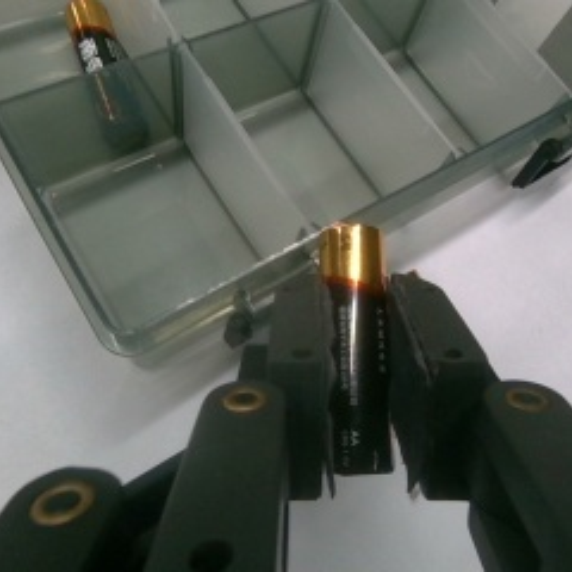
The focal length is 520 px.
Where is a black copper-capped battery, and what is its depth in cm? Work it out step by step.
Position in the image: (351, 263)
Endpoints: (350, 224), (360, 472)
Span in pixels = sqrt((360 - 350)^2 + (472 - 224)^2) = 248 px
Physical span: about 4.5 cm
Depth = focal length * physical span / span in pixels = 520 * 4.5 / 248 = 9.4 cm
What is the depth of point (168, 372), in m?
0.144
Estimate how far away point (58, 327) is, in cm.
14.3
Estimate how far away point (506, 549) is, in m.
0.065
